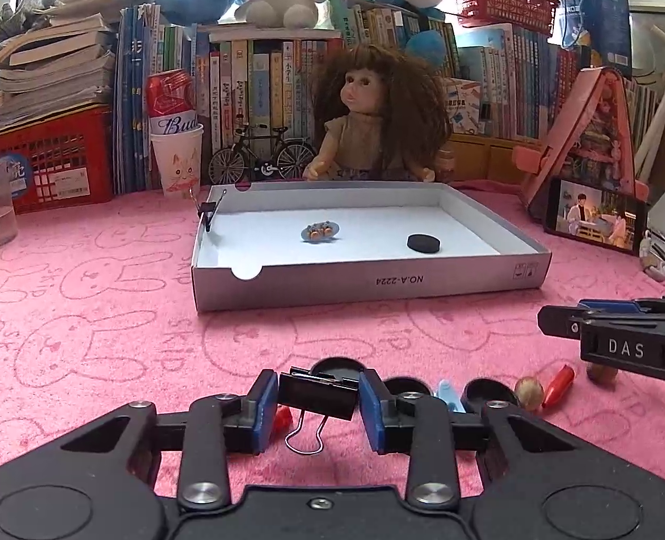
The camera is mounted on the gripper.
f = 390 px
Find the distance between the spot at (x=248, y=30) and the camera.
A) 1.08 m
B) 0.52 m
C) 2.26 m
B

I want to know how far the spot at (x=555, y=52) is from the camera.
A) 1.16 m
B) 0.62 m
B

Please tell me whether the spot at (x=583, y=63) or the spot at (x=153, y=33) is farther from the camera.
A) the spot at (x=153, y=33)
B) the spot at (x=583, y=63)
B

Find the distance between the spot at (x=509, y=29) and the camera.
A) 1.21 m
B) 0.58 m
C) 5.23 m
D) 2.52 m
B

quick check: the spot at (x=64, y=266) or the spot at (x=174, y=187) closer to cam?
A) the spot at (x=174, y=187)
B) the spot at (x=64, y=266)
B

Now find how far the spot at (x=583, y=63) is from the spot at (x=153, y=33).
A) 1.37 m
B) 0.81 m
B

